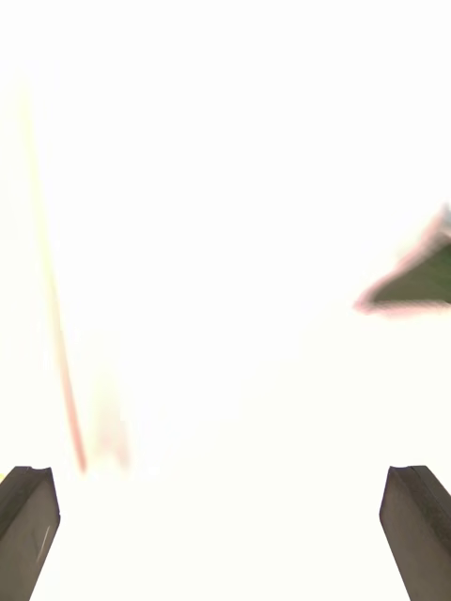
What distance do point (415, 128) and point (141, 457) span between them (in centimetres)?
32.9

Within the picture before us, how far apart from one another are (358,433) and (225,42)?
323 millimetres

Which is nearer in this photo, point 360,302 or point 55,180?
point 55,180

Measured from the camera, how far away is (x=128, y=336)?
0.900 feet

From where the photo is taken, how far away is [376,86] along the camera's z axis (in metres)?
0.23

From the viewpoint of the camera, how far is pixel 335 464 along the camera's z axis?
34.8 centimetres

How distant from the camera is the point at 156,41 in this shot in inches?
8.16

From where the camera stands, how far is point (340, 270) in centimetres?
27.3

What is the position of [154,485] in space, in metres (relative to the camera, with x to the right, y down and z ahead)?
(-0.062, 0.167, 0.332)

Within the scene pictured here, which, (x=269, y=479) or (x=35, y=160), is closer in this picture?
(x=35, y=160)

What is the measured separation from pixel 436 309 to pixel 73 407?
0.30 meters

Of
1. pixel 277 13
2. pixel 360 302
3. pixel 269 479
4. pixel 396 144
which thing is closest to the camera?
pixel 277 13

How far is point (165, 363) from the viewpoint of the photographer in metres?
0.29

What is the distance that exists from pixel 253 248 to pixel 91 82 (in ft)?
0.46

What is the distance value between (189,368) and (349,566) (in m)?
0.32

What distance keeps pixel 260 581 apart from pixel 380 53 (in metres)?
0.50

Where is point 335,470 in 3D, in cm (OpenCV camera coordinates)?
(10.8, 16.2, 35.0)

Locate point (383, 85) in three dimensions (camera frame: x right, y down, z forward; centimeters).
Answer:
(10.1, -13.5, 22.9)

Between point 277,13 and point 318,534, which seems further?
point 318,534

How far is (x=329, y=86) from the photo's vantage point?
22.6 centimetres

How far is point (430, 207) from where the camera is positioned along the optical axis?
26.2 centimetres

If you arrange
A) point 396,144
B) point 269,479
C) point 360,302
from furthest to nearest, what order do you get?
point 269,479
point 360,302
point 396,144

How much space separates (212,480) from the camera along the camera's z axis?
338 mm
